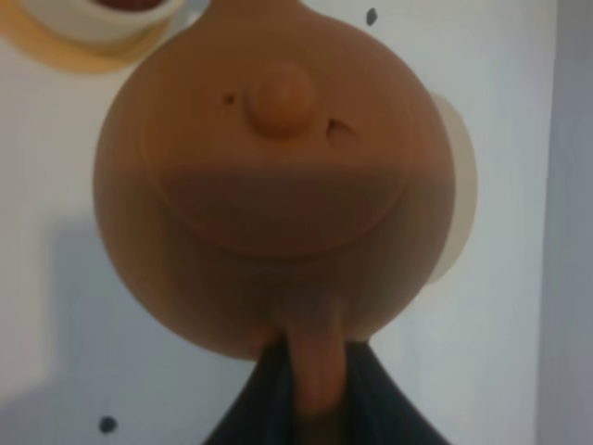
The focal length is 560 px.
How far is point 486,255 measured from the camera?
15.34 inches

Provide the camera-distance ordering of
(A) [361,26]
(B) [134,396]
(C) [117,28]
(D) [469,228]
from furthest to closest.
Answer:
1. (D) [469,228]
2. (A) [361,26]
3. (B) [134,396]
4. (C) [117,28]

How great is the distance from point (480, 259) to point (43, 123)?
0.950 feet

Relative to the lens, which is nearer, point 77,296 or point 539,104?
point 77,296

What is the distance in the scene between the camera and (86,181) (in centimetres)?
20.6

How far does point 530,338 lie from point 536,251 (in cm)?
6.6

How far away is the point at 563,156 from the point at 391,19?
22.5 cm

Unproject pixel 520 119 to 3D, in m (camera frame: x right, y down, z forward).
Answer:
(0.159, -0.075, 0.408)

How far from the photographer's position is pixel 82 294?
0.209m

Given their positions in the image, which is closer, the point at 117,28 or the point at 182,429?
the point at 117,28

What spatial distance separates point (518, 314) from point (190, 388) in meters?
0.274

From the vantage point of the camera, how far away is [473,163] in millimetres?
362

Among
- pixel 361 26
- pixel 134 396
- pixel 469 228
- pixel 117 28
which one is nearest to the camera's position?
pixel 117 28

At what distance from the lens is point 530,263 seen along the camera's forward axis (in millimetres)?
430

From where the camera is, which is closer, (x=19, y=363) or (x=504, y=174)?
(x=19, y=363)

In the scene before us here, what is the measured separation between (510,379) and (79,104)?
1.157 feet

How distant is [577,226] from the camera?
1.478 ft

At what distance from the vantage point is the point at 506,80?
15.43 inches

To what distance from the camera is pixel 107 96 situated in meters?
0.208

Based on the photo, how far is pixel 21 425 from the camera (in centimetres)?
20.0

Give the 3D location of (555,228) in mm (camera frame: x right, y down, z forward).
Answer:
(208, 4, 462)

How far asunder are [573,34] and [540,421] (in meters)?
0.303

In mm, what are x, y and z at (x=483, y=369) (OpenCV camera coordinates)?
(127, 100, 392)
